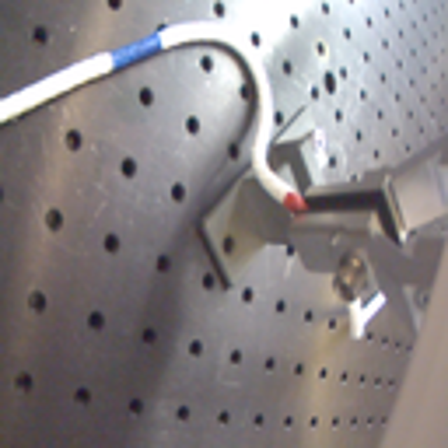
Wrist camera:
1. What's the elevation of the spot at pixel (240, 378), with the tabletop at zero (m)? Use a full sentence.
Relative to the tabletop, the height of the spot at pixel (240, 378) is 0.000 metres.
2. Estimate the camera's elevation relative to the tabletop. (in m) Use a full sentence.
The camera is 0.144 metres above the tabletop.
